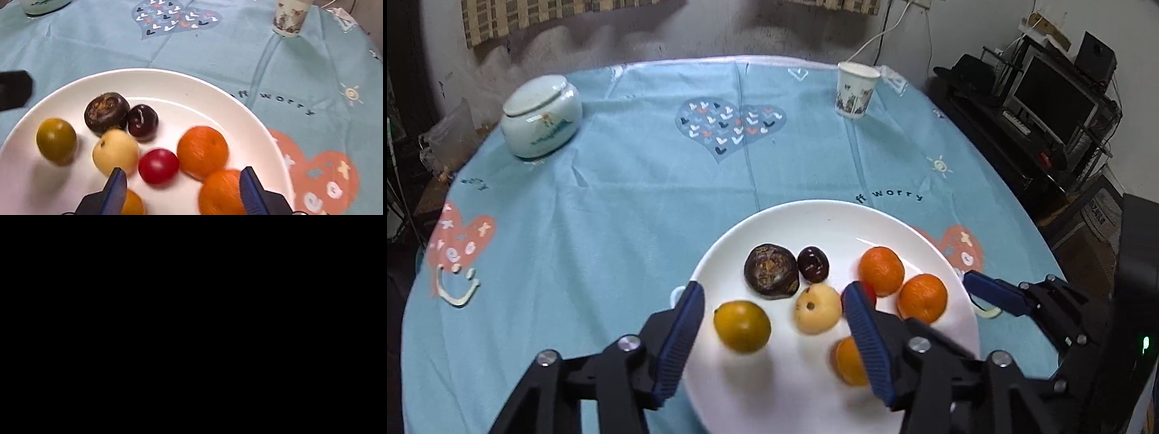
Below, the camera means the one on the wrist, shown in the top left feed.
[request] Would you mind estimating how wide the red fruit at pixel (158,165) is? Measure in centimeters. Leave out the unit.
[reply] 3.1
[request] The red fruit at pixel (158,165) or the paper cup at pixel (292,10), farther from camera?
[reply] paper cup
